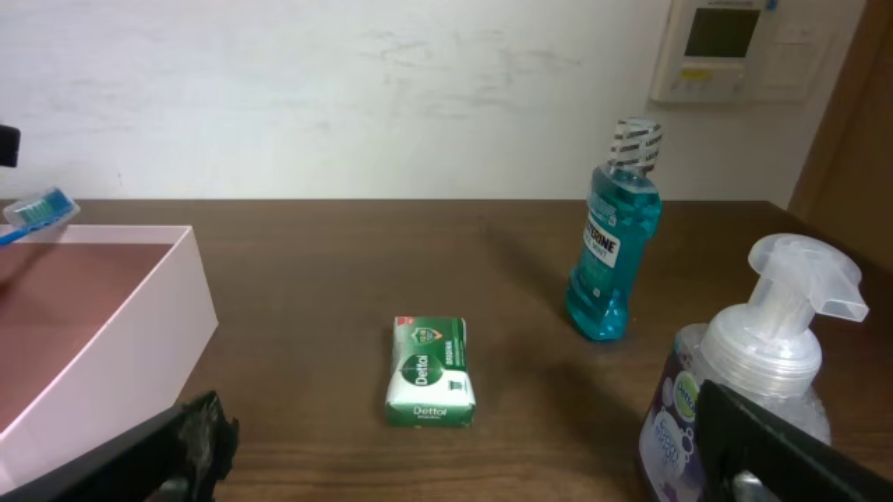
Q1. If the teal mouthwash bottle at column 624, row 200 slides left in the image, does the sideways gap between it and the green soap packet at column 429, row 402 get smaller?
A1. yes

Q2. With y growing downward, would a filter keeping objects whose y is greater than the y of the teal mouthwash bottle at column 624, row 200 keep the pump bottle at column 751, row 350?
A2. yes

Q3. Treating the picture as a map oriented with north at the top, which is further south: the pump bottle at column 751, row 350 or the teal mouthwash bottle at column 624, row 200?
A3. the pump bottle

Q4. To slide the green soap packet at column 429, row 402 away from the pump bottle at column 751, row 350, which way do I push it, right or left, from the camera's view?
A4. left

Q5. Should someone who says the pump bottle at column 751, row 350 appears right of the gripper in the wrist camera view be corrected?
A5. no

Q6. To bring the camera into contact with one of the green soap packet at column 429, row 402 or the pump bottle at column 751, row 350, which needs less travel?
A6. the pump bottle

